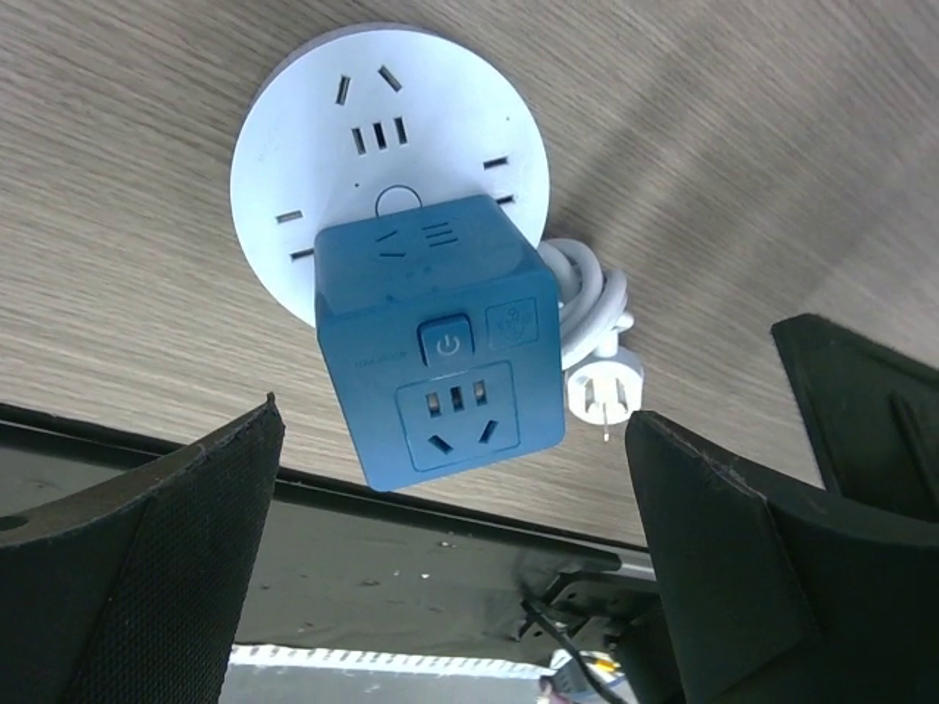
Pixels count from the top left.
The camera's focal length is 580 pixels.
In image coordinates where y increases downward, which object has the bigger y value: the blue plastic cube plug or the white round socket disc?
Answer: the blue plastic cube plug
Suppose the planner mirrors the frame horizontally. Which side, left or right, holds the white round socket disc?
Answer: right
